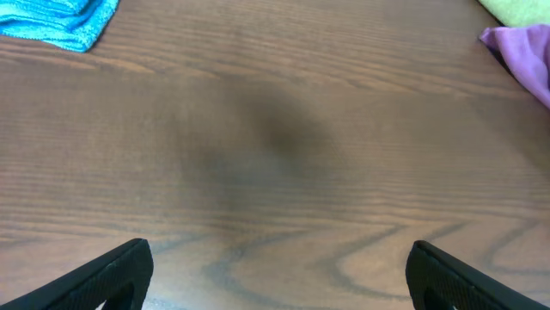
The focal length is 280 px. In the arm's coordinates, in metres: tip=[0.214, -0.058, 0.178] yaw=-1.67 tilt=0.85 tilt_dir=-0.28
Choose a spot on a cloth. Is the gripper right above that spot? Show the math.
Cloth: at (65, 22)
Where the gripper would land: (234, 261)
Offset right in the picture ≈ -0.195 m
Offset up in the picture ≈ 0.231 m
Picture right, in the arm's axes = (cos(yaw), sin(yaw)) = (cos(-1.67), sin(-1.67)) = (-0.099, -0.995)
Picture up, in the arm's axes = (-sin(yaw), cos(yaw)) = (0.995, -0.099)
Move = offset right · picture right + offset up · picture up = -0.195 · (-0.099, -0.995) + 0.231 · (0.995, -0.099) = (0.249, 0.171) m
Goal = tip + move = (0.214, -0.058) + (0.249, 0.171) = (0.463, 0.113) m
Length of the move = √(0.249² + 0.171²) = 0.302 m
Lined up (within 0.02 m)? 0.302 ≥ 0.02, so no
